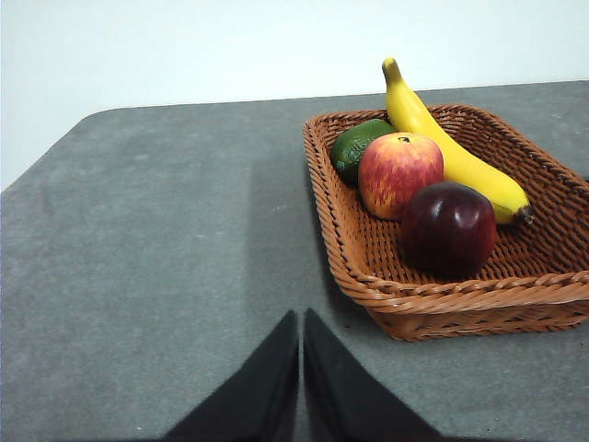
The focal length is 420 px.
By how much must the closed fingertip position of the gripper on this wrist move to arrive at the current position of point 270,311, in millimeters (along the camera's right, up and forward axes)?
(-23, -33, 165)

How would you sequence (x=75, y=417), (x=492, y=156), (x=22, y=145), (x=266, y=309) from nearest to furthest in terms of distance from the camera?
(x=75, y=417), (x=266, y=309), (x=492, y=156), (x=22, y=145)

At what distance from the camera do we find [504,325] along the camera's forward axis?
250mm

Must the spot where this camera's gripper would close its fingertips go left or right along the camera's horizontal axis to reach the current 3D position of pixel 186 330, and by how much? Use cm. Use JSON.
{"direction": "left", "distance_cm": 7.7}

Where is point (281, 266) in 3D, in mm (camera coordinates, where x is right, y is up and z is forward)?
(-16, -36, 329)

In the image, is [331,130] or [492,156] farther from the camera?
[331,130]

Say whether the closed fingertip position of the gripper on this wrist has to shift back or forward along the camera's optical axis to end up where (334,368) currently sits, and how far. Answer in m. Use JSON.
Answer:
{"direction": "back", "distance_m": 0.036}

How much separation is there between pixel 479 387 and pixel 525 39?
0.667 meters

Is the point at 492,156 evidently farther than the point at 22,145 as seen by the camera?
No

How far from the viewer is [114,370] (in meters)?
0.252

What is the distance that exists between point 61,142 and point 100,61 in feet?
0.529

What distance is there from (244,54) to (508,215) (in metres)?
0.500

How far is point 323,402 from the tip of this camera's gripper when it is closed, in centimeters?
3.9

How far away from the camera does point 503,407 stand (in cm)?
22.4

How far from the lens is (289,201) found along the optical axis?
418 millimetres

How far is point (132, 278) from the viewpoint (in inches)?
12.70

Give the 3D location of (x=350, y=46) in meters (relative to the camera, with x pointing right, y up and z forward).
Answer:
(0.078, 0.282, 0.676)

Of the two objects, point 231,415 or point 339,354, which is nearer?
point 231,415

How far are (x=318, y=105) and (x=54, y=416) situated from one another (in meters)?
0.561

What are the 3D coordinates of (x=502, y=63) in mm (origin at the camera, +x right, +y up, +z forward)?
(343, 270, 716)

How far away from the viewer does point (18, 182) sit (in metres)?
0.470

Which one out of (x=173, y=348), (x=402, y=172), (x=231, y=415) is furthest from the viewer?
(x=402, y=172)

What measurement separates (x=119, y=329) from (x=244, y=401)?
234 millimetres

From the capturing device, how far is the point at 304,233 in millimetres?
367

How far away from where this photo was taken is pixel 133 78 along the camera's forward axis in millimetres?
669

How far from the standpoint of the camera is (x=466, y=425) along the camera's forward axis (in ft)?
0.709

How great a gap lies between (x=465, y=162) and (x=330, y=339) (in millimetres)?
302
